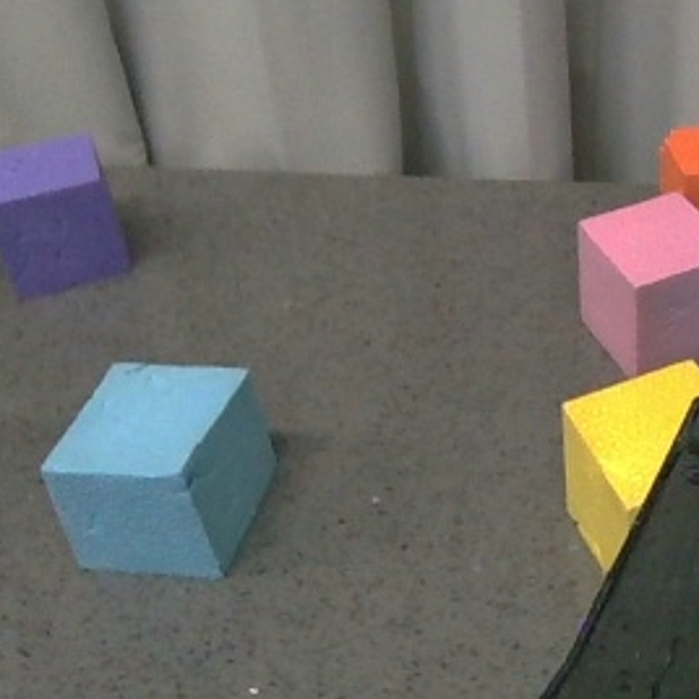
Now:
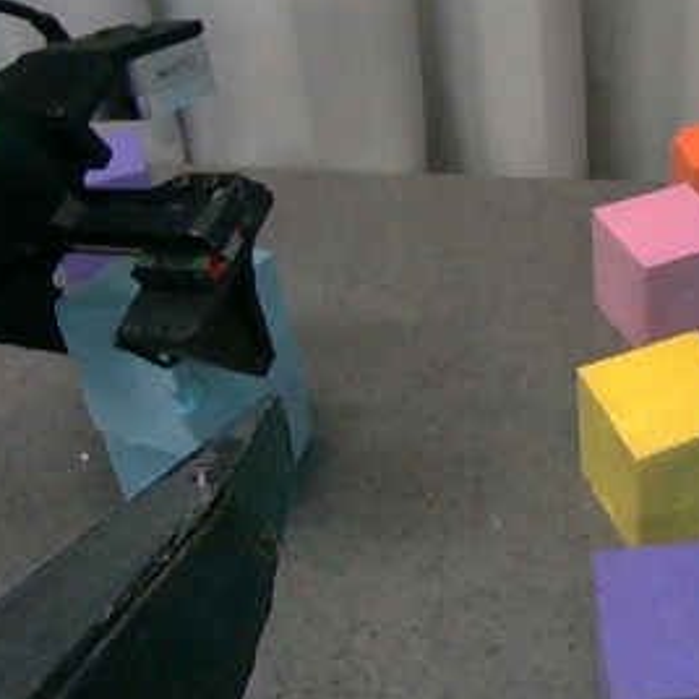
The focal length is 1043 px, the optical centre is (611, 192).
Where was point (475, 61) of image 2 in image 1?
[454, 58]
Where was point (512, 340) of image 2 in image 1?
[493, 361]
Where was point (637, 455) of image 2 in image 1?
[627, 503]
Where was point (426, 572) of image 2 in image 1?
[399, 626]
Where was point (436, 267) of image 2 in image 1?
[413, 280]
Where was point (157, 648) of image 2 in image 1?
on the gripper
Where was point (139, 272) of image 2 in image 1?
moved
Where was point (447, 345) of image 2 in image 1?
[424, 367]
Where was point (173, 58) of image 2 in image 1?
moved
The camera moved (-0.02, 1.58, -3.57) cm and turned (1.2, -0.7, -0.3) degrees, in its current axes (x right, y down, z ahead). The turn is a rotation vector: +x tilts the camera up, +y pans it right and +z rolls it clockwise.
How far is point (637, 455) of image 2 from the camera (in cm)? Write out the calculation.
Match in image 1: (627, 503)
Lens distortion: small
With the camera's turn undone = (627, 503) rotated by (-1.2, 0.7, 0.3) degrees = (638, 527)
Shift in y = 527 - 455 = 72 px
Pixels from centre = 527 - 192 = 335 px
Depth = (focal length * move down - pixels from centre * move ahead) / shift = (1043 * 1.58 - 335 * (-3.57)) / 72 = (1647.94 - (-1195.95)) / 72 = 2843.89 / 72 = 39.5 cm
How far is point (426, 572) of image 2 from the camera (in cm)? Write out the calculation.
Match in image 1: (399, 626)
Lens distortion: small
With the camera's turn undone = (399, 626) rotated by (-1.2, 0.7, 0.3) degrees = (408, 650)
Shift in y = 650 - 572 = 78 px
Pixels from centre = 650 - 192 = 458 px
Depth = (focal length * move down - pixels from centre * move ahead) / shift = (1043 * 1.58 - 458 * (-3.57)) / 78 = (1647.94 - (-1635.06)) / 78 = 3283 / 78 = 42.1 cm
